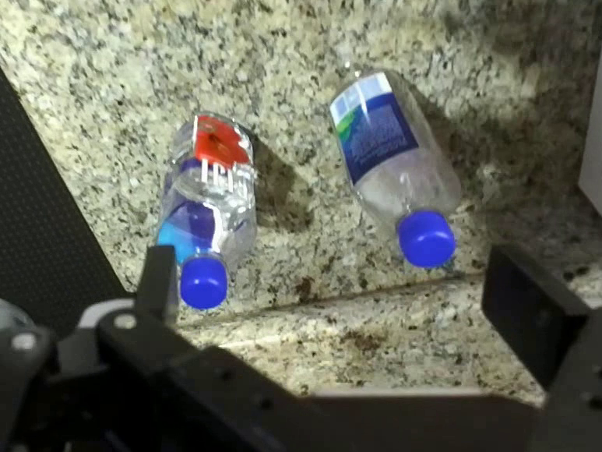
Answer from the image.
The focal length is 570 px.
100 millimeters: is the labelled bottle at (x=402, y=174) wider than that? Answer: No
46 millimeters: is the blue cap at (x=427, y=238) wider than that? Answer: No
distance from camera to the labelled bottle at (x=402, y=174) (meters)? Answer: About 0.353 meters
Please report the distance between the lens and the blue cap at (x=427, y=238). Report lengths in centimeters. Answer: About 32.9 centimeters
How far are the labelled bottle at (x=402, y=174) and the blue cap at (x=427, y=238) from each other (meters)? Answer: About 0.046 meters
